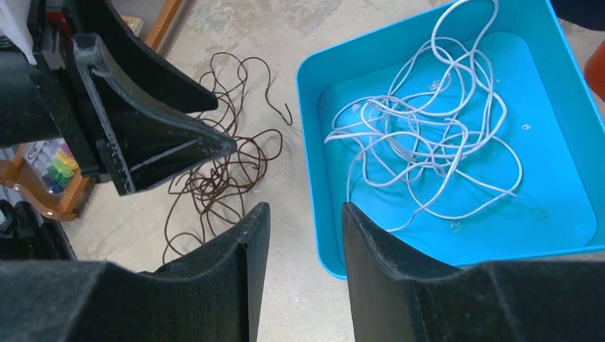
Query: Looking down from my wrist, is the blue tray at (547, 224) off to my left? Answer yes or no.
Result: no
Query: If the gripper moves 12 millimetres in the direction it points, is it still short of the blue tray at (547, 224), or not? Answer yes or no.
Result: yes
